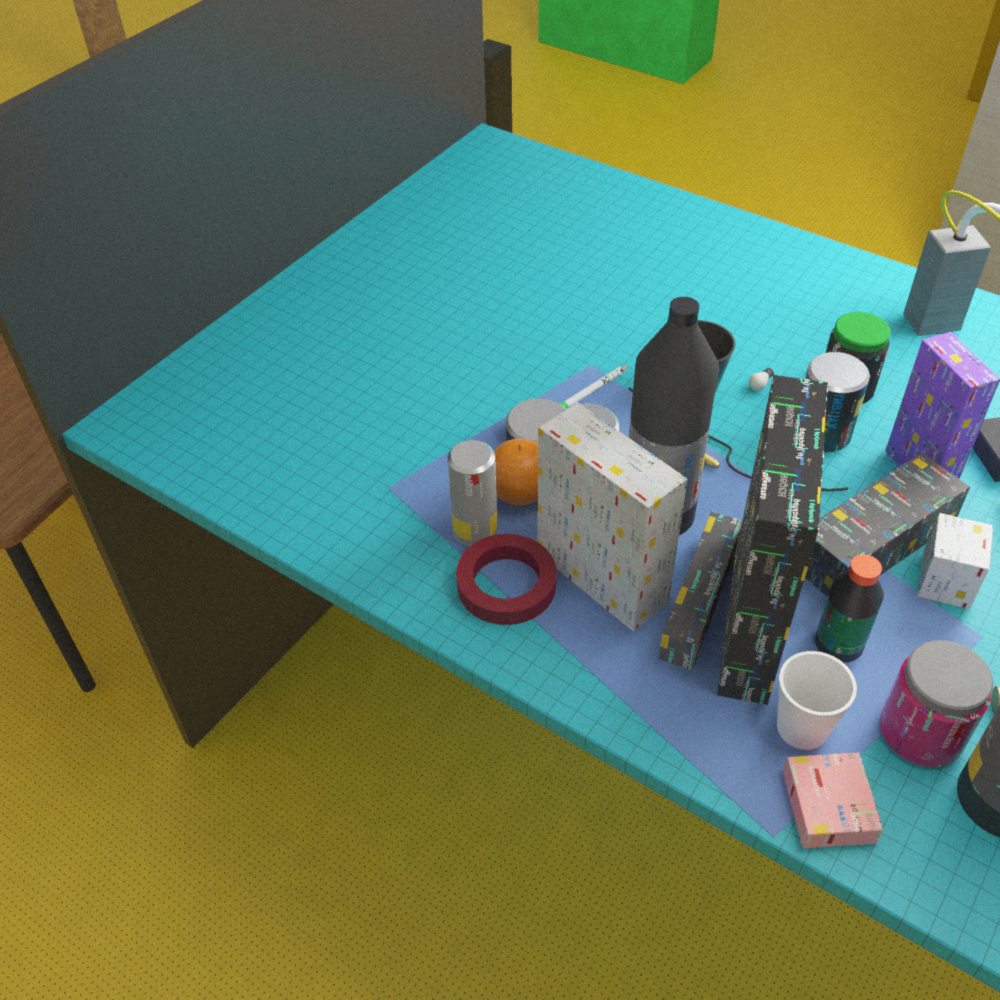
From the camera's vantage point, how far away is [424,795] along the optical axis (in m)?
1.967

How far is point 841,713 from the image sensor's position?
1.060 metres

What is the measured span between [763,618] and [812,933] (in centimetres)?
97.3

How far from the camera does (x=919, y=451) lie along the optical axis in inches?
52.58

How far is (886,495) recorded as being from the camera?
126.4 cm

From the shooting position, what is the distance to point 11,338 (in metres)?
1.329

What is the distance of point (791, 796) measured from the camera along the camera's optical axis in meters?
1.077

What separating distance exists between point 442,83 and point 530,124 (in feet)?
5.888

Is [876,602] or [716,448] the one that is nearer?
[876,602]

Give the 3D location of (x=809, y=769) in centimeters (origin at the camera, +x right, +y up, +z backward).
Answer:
(30.0, -26.1, -107.3)

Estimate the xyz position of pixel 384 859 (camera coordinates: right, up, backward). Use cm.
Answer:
(-19.7, -61.3, -188.8)

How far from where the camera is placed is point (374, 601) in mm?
1261

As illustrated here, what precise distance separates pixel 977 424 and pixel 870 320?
8.52 inches

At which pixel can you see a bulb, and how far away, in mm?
(760, 379), 1470 mm

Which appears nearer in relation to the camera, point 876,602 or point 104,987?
point 876,602

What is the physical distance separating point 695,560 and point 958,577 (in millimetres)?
284

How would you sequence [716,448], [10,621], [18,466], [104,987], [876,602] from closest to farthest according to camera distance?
[876,602]
[716,448]
[104,987]
[18,466]
[10,621]

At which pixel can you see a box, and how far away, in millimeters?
(608, 514), 1134 millimeters

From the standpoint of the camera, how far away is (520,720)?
206.6 cm
